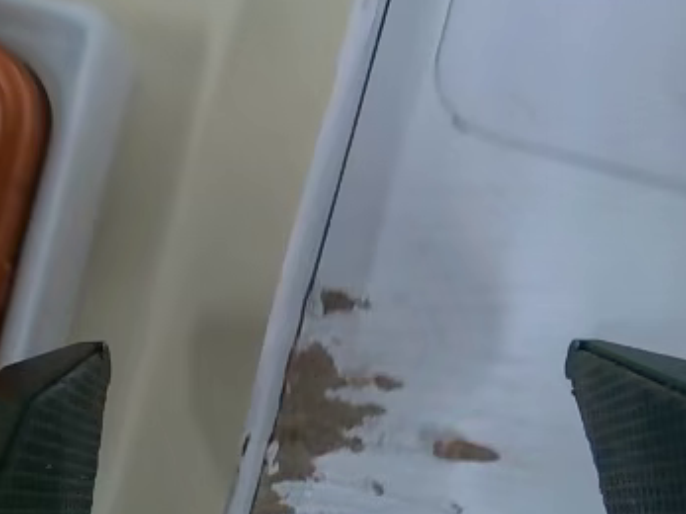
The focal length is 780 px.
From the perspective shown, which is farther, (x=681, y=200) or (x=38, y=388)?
(x=681, y=200)

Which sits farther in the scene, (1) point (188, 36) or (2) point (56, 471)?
(1) point (188, 36)

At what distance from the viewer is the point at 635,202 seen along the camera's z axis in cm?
12.7

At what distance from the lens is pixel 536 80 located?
128 millimetres

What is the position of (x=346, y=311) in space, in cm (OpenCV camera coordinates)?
(0.0, 0.9, 12.2)

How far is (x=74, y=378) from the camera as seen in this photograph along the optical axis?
0.08 metres

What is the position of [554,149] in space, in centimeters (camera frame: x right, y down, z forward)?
(3.3, -1.7, 12.7)

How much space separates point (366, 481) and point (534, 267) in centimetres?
4.3

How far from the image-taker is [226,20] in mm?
127

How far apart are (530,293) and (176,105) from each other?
0.208ft

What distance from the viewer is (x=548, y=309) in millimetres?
125

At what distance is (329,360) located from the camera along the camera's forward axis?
0.12 m

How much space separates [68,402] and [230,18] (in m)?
0.07

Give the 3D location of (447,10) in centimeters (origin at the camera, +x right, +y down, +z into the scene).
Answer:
(1.6, -3.8, 12.7)

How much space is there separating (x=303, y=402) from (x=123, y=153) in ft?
0.16

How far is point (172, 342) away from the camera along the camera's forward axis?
122 millimetres

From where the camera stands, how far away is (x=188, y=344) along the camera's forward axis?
0.401 feet

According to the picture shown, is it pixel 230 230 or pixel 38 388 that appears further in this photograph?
pixel 230 230

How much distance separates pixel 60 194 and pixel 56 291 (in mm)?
14

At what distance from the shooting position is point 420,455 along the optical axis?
0.402 ft

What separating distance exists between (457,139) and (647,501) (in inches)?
2.46
